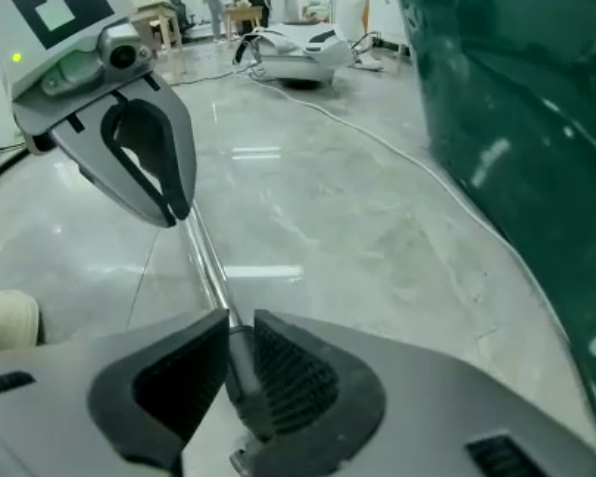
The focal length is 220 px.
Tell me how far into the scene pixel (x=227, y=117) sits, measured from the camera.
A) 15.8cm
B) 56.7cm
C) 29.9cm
B) 56.7cm

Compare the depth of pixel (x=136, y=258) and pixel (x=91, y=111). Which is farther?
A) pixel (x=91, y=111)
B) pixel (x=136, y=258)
B) pixel (x=136, y=258)

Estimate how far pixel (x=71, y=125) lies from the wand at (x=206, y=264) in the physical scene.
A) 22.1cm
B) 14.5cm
A) 22.1cm

